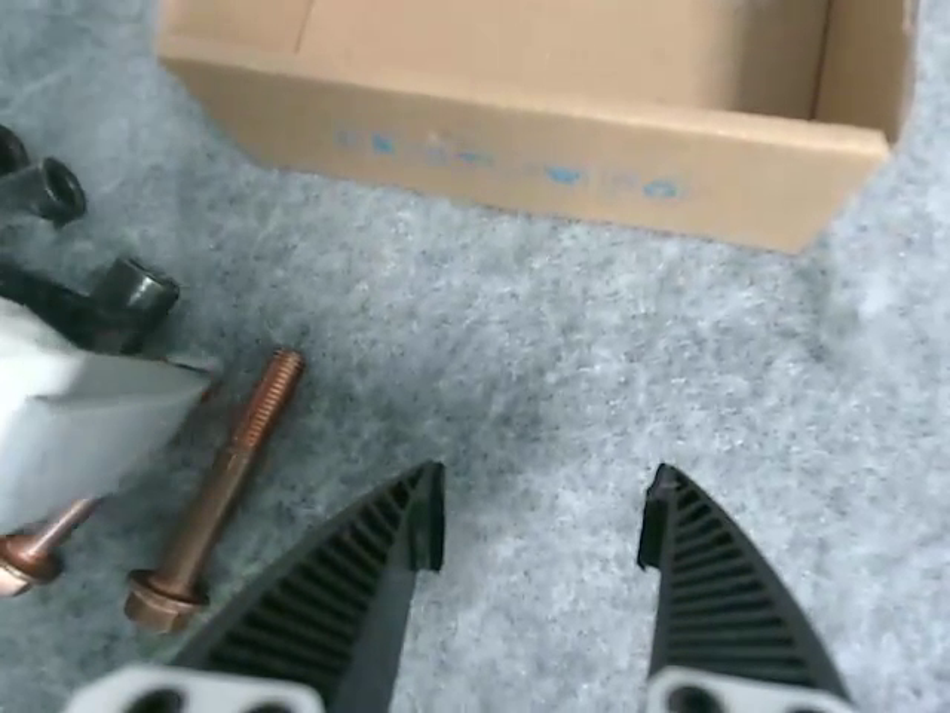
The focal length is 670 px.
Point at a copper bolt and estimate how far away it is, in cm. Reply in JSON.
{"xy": [221, 484], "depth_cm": 16.8}
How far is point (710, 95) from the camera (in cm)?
18.1
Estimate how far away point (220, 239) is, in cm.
18.9
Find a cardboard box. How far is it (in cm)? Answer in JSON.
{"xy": [551, 140], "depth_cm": 14.2}
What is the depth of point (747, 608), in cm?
8.9
